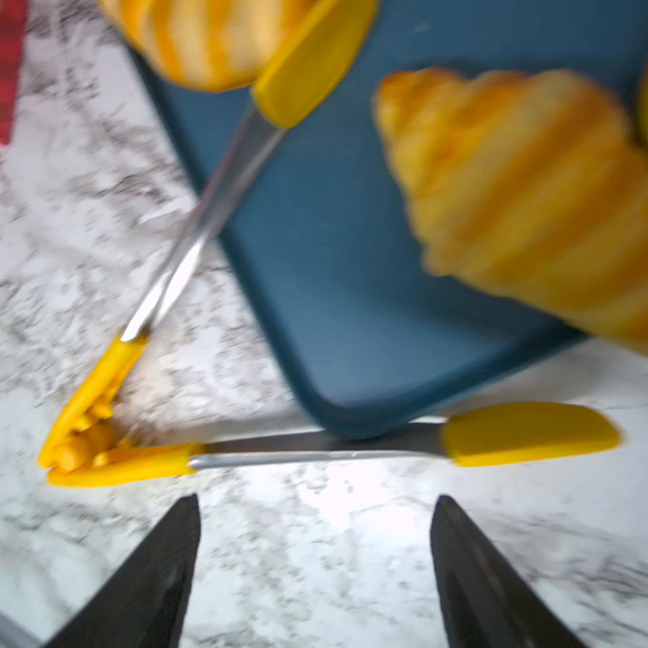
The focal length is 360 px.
<question>To centre the striped croissant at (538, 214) by trimming the frame, which side should I trim, left or right?</question>
<answer>left</answer>
<question>If the striped croissant were shoved to the right across the picture, would it head toward the middle or the edge?</question>
<answer>the edge</answer>
